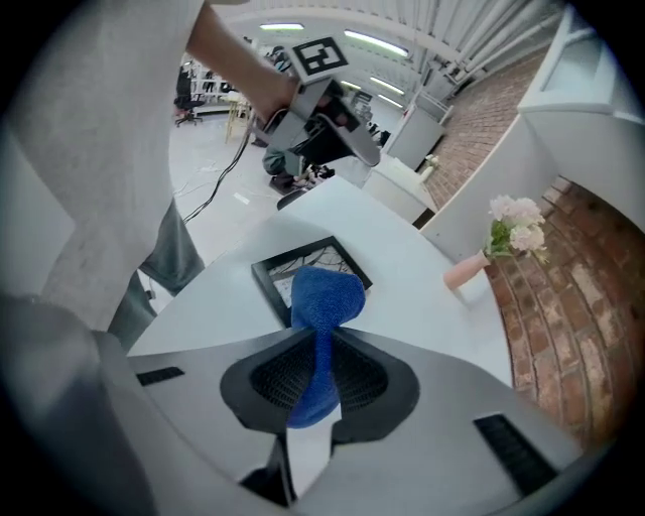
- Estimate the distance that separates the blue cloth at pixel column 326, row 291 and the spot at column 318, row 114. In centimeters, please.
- approx 20.0 cm
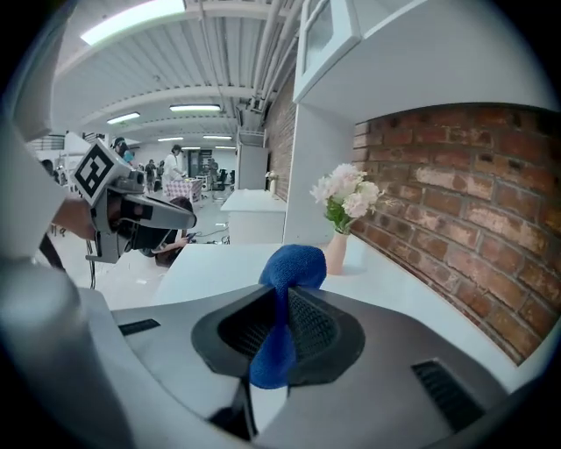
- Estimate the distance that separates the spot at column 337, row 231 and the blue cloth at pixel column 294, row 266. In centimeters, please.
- approx 27.0 cm
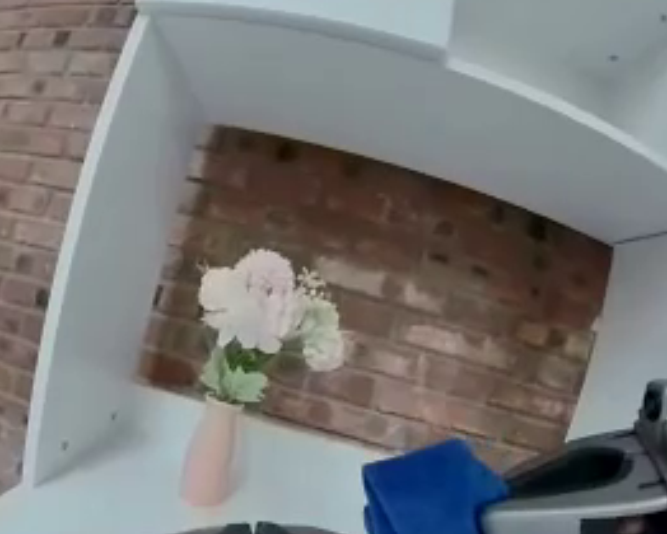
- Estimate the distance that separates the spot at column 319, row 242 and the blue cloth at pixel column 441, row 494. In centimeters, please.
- approx 47.5 cm
